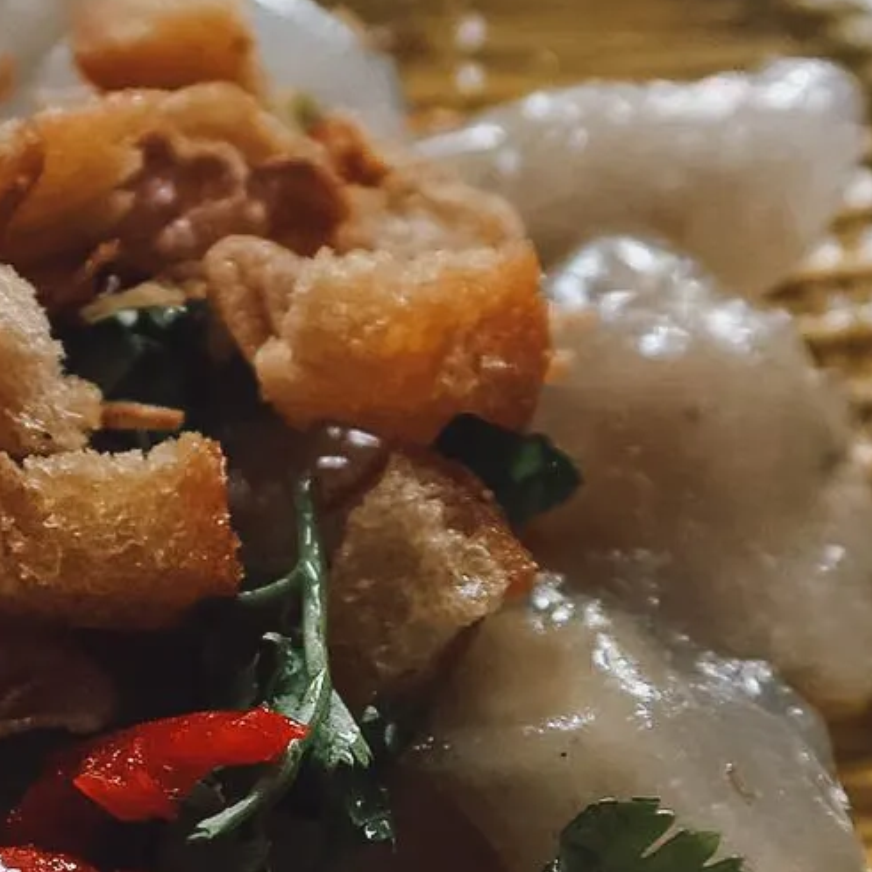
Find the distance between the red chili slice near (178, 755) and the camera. The red chili slice near (178, 755) sits about 188 mm away.
